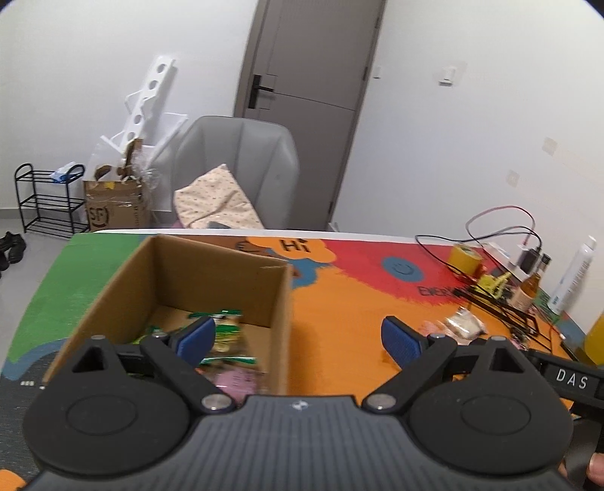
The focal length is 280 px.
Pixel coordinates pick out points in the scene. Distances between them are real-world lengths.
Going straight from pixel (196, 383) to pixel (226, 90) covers 6.3 feet.
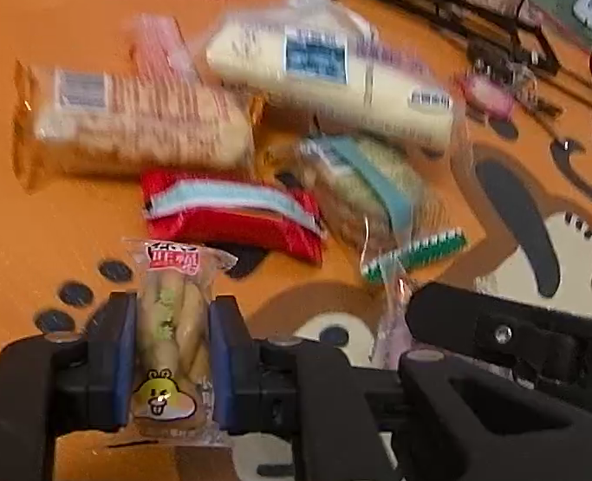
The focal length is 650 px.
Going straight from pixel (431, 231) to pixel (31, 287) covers 0.5 feet.
